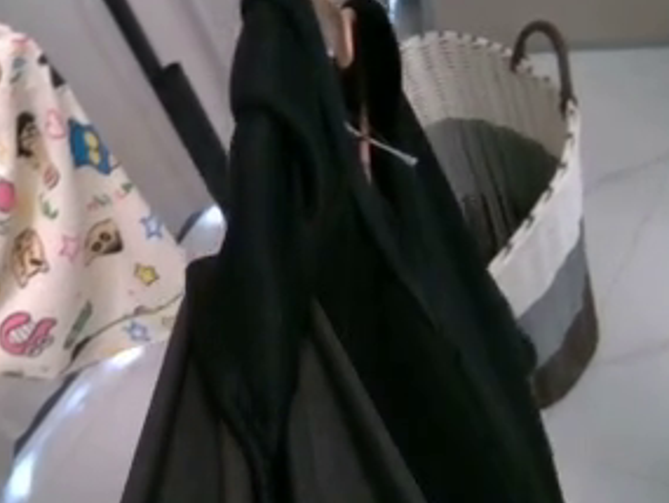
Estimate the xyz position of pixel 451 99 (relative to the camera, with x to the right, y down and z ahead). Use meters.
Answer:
(0.182, -0.242, 1.335)

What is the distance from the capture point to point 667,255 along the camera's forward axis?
1432mm

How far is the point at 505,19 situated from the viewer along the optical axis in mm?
1952

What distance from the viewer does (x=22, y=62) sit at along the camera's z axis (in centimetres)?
50.4

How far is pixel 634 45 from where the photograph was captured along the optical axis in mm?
1853

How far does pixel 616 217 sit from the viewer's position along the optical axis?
59.86 inches

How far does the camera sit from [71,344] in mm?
667

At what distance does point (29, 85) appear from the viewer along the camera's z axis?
515mm

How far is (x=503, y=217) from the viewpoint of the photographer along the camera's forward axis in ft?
4.71

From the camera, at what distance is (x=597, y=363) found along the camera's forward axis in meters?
1.33

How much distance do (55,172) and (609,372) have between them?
3.339 ft

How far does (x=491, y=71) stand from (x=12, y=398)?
3.577 feet

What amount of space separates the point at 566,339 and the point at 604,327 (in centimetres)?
20.2

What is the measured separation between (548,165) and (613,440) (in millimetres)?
422

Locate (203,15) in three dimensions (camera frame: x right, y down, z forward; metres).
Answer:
(-0.295, -0.523, 1.728)

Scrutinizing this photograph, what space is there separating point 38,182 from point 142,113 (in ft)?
3.69

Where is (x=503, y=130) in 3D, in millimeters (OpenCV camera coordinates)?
(251, -182, 1273)
